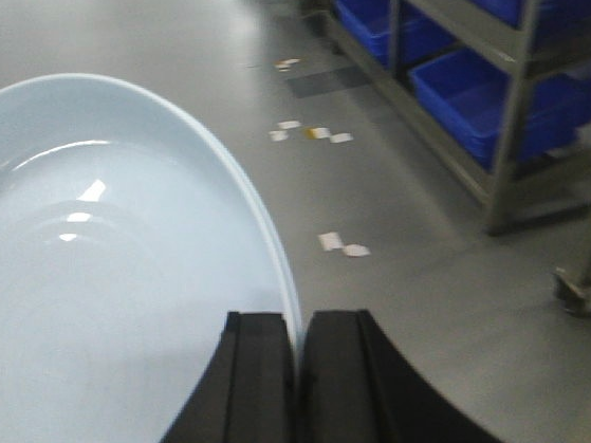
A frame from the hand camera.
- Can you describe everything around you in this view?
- A large, glossy, pale blue-white plate fills the left side of the view, with its rim at the dark gripper fingers at the bottom. Behind it is a grey floor with a few small pale pieces and one yellowish-orange piece scattered on it. At the upper right is a metal rack holding blue bins.
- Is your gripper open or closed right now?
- Nearly closed, on the plate's rim.
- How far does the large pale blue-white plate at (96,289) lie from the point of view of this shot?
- approximately 0.6 feet
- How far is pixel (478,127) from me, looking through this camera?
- approximately 5.2 feet
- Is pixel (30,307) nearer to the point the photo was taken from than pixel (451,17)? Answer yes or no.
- yes
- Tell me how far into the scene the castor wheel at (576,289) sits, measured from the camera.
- approximately 4.1 feet
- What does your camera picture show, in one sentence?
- It shows dark gripper fingers at the rim of a pale, shiny plate, above a grey floor with a rack of blue bins in the background.
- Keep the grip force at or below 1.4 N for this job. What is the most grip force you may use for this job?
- I may use at most 1.4 N of grip force.
